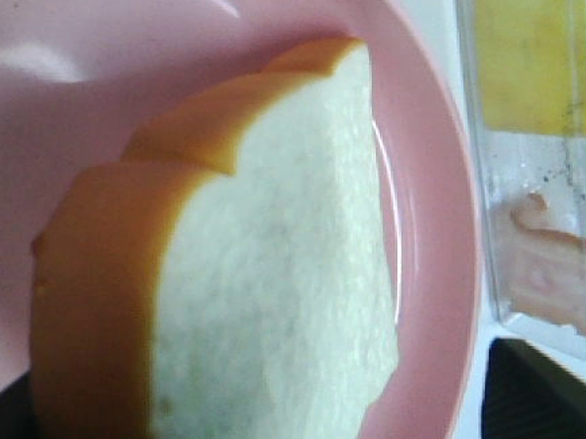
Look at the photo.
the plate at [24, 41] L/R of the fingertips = left
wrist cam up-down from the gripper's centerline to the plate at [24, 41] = up: 5.6 cm
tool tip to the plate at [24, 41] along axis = 4.7 cm
